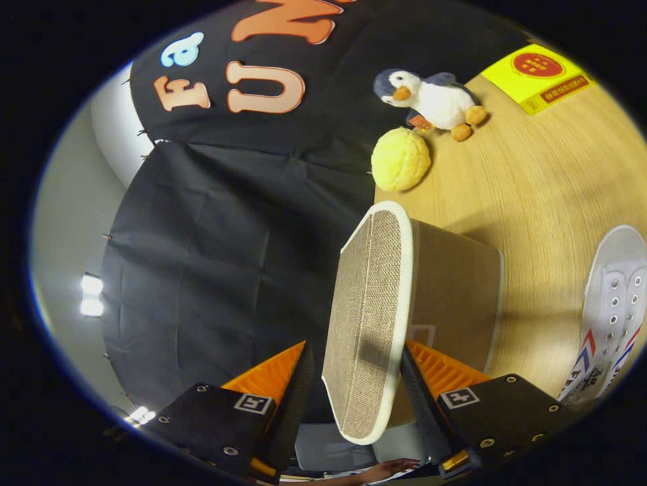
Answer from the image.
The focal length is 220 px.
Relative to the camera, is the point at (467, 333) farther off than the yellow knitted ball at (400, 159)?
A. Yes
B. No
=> B
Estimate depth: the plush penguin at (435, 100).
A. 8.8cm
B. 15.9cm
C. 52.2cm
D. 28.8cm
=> D
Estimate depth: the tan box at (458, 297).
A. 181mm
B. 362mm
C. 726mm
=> A
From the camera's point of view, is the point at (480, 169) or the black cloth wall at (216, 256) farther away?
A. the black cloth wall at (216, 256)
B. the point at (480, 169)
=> A
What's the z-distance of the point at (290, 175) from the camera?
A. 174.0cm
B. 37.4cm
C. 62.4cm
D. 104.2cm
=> D
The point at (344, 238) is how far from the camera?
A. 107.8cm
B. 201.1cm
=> A
